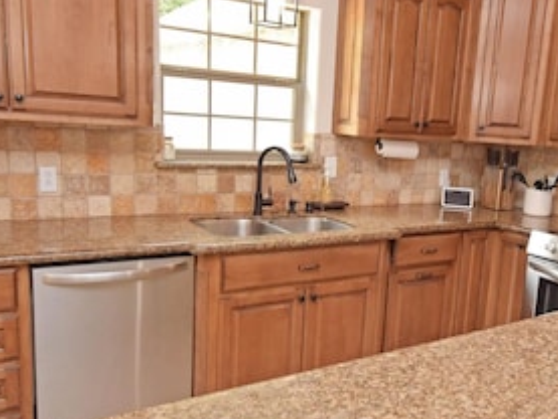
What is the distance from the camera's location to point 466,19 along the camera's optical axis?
305 centimetres

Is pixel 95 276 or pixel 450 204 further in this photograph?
pixel 450 204

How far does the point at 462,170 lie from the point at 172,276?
217 centimetres

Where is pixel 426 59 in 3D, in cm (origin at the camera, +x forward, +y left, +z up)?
(300, -81, 82)

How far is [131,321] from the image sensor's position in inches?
86.1

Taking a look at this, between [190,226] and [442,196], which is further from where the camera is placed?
[442,196]

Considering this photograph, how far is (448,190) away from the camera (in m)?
3.35

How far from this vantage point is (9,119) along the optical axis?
7.15 ft

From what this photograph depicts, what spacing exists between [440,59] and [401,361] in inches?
90.3

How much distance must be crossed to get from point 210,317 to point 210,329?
51 mm

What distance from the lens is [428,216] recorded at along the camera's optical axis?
303 centimetres

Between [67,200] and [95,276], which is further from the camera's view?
[67,200]

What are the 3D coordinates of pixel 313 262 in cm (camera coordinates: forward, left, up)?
(251, -16, -24)

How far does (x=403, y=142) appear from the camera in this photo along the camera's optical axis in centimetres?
321

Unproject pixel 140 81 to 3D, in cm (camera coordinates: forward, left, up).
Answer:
(234, 54, 51)

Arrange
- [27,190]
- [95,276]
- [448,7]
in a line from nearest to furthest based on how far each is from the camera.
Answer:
[95,276], [27,190], [448,7]

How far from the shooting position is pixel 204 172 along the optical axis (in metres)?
2.87

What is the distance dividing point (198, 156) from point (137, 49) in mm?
759

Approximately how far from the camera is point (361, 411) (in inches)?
37.8

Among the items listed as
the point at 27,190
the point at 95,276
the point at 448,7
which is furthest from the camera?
the point at 448,7

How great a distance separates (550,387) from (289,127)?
7.72 feet

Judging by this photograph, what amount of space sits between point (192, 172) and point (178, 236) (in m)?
0.58

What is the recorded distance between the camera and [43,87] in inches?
86.6
